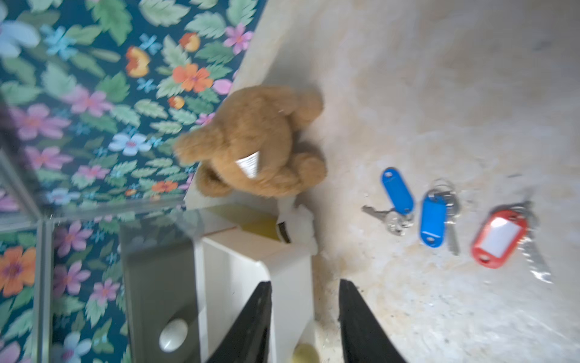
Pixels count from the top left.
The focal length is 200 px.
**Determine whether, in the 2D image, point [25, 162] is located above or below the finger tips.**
Above

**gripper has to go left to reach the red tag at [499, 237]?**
No

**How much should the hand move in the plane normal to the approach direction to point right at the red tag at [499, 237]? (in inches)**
Right by 6.3 in and down by 1.0 in

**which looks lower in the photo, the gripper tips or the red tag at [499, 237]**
The gripper tips

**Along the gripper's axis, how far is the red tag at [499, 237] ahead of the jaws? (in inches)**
2.5 in

